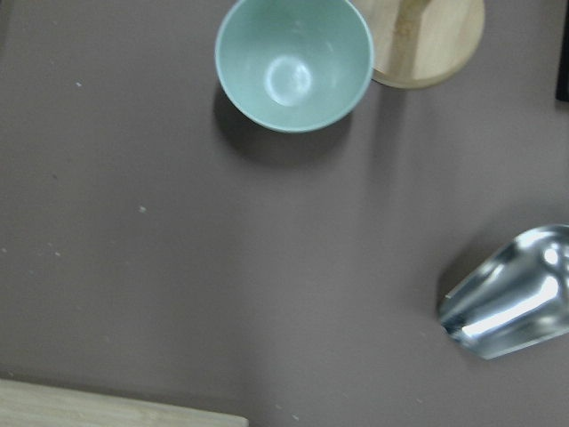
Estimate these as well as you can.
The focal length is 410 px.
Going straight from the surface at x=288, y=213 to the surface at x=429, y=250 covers 142mm.
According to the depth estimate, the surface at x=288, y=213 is 398mm from the camera.
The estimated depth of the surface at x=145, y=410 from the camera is 368mm.
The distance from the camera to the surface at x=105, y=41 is 402mm.
